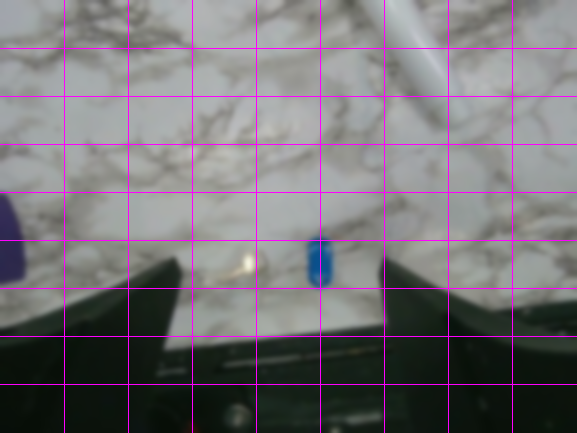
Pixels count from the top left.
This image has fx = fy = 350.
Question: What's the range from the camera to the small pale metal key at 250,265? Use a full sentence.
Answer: The depth of the small pale metal key at 250,265 is 343 mm.

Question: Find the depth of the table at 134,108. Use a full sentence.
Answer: Relative to the camera, the table at 134,108 sits at a depth of 330 mm.

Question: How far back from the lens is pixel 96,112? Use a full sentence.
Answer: The z-distance from the camera to pixel 96,112 is 334 mm.

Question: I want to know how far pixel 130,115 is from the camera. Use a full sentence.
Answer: Pixel 130,115 appears at a camera distance of 332 mm.

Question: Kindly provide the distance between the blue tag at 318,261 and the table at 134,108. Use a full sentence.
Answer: A straight line from the blue tag at 318,261 to the table at 134,108 would be 225 mm long.

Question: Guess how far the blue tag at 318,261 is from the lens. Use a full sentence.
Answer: The camera's distance to the blue tag at 318,261 comes out to 332 mm.

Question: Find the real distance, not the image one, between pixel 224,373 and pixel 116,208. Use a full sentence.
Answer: The straight-line distance between pixel 224,373 and pixel 116,208 is 201 mm.

